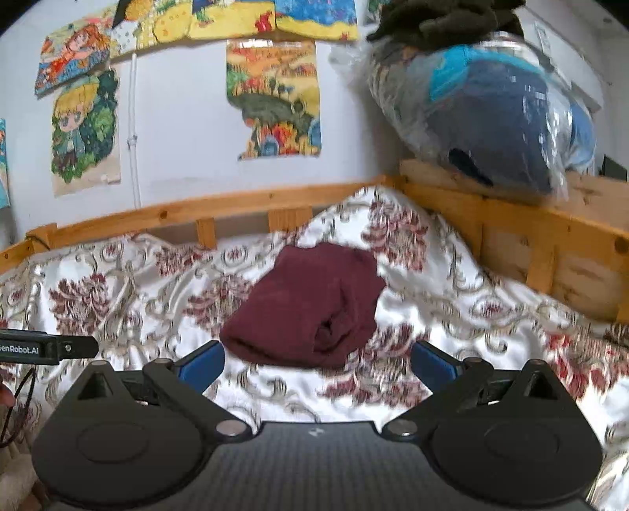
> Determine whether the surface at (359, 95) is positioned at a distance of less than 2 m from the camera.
yes
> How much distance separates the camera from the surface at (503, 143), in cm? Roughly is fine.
The surface at (503, 143) sits about 33 cm away.
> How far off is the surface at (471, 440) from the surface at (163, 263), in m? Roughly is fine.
They're about 0.69 m apart.
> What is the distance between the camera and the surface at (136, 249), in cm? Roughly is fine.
Around 61 cm.
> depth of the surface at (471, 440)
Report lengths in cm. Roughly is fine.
Close to 5 cm.
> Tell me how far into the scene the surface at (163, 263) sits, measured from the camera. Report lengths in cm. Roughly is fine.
That's 61 cm.
